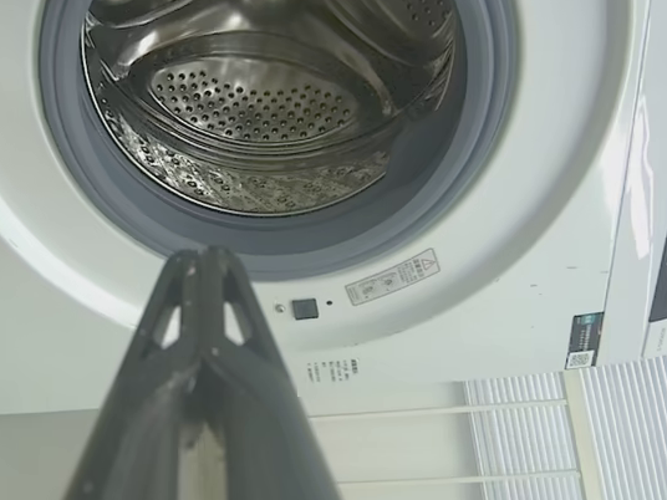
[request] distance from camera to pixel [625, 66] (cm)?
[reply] roughly 43.7 centimeters
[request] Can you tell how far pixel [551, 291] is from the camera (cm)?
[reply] roughly 54.1 centimeters
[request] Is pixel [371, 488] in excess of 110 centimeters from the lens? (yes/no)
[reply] yes
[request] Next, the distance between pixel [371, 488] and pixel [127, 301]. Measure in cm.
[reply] roughly 163.9 centimeters
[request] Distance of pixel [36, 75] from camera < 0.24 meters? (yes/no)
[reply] no
